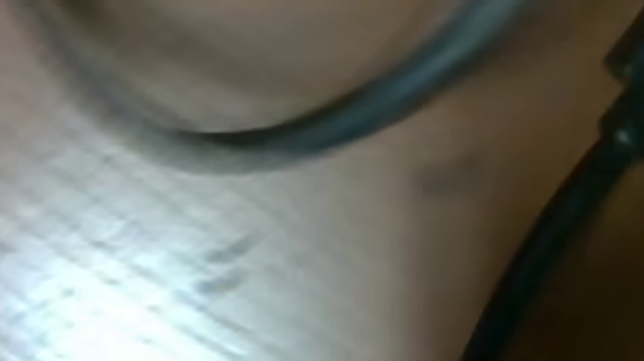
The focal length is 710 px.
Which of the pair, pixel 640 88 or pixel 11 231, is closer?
pixel 640 88

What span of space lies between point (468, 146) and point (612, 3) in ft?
0.085

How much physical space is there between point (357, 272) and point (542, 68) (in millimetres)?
37

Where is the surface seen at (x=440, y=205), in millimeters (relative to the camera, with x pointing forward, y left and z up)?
(96, -16, -3)

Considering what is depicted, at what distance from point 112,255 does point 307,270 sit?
0.093ft

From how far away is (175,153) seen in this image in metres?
0.102

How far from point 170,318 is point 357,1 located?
0.052 metres

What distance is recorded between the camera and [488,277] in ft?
0.313

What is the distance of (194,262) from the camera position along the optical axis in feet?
0.337

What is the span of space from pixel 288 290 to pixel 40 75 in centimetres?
4.5

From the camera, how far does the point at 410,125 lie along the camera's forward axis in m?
0.095

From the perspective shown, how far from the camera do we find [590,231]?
0.092 meters

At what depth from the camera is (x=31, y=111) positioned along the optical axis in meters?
0.105

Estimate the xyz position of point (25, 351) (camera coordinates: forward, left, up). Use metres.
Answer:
(0.109, 0.044, -0.026)

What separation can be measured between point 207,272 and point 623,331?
2.33 inches

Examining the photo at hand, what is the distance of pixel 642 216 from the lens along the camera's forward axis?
91 millimetres

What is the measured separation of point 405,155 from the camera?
3.77 inches

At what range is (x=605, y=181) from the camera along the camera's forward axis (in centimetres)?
9.1

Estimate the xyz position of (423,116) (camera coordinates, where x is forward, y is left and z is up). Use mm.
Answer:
(95, -14, 8)
